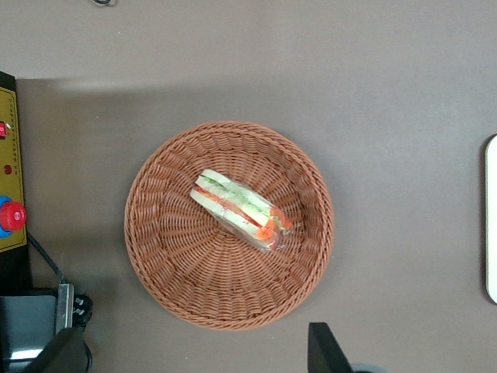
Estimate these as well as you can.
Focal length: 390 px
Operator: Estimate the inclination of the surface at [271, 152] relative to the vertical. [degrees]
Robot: 27°.
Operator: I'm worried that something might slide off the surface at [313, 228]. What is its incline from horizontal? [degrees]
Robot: 60°.
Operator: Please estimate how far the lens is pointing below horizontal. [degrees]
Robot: 87°.
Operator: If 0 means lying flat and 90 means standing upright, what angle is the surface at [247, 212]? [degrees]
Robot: 39°.
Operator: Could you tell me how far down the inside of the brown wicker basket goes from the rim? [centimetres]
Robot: 4 centimeters.
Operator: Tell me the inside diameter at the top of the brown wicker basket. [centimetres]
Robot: 27 centimeters.
